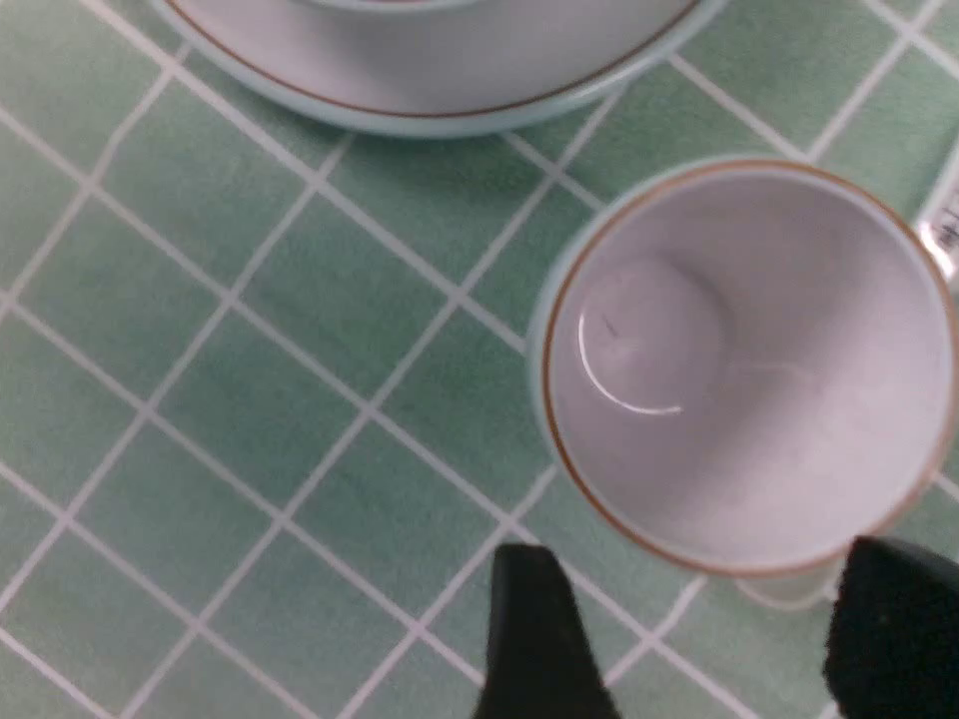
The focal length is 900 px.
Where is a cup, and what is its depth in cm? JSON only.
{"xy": [747, 356], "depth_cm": 23.6}
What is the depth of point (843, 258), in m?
0.18
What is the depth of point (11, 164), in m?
0.25
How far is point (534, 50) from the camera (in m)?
0.22
